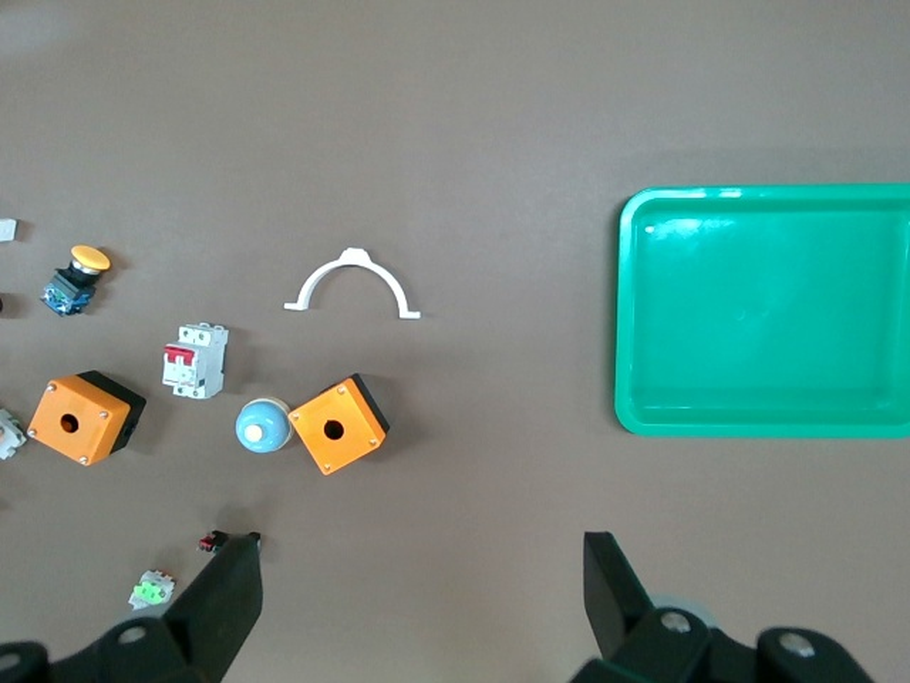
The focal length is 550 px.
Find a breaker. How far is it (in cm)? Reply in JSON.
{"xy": [194, 359], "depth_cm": 57.7}
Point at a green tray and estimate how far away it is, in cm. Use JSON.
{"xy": [762, 306], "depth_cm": 59.5}
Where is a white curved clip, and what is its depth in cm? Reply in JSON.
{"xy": [351, 256], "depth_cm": 60.3}
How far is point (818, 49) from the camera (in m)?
0.557
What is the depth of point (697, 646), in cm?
9.7
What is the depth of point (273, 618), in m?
0.687
